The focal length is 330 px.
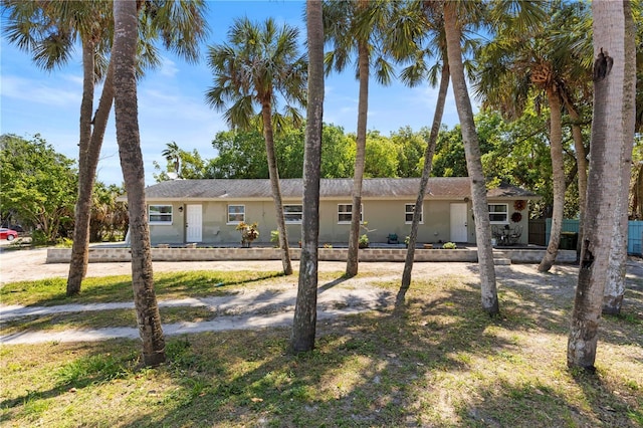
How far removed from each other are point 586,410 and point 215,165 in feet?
111

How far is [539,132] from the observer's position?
622 inches

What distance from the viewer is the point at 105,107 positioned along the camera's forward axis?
26.0 ft

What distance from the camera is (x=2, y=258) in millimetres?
14320

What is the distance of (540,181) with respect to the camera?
71.5 ft

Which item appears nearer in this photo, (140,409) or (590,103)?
(140,409)

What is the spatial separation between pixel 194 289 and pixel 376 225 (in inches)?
439

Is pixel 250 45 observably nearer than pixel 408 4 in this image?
No

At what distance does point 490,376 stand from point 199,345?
13.1 ft

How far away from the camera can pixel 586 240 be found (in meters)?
4.03

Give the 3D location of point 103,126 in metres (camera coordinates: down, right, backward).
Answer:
(-2.14, -5.28, -8.03)

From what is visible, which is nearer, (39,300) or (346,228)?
(39,300)

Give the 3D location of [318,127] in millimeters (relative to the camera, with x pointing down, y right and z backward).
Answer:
(-1225, -35, -4660)

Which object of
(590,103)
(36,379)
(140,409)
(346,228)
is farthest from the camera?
(346,228)

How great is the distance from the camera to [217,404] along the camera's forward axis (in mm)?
3322

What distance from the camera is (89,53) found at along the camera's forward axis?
27.7 ft

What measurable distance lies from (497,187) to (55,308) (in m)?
19.1

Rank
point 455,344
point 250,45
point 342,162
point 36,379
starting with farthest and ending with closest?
point 342,162
point 250,45
point 455,344
point 36,379

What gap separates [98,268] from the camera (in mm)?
11961

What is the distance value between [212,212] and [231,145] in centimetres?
1738

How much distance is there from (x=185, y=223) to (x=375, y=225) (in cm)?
1042

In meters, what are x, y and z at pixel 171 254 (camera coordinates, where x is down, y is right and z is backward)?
(1.70, -6.27, -13.79)

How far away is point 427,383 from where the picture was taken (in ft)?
12.4
